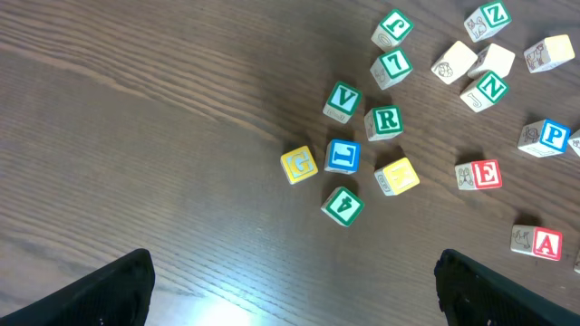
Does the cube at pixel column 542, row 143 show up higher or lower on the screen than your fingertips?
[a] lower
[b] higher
b
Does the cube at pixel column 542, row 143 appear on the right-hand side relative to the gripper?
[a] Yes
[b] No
a
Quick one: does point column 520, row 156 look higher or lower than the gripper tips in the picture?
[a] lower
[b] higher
b
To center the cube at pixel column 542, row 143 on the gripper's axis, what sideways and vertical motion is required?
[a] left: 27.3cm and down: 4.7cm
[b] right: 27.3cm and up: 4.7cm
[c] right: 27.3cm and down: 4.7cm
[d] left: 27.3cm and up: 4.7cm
c
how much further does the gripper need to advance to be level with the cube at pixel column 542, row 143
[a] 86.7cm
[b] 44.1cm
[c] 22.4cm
c
